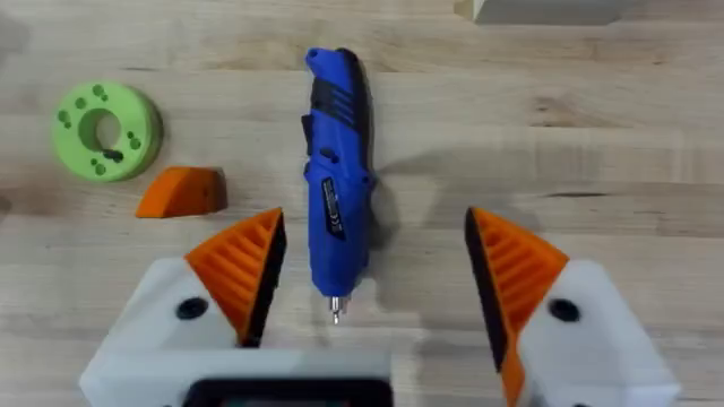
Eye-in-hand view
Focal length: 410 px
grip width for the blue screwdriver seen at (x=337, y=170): 2.2 inches
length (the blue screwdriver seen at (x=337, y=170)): 8.6 inches
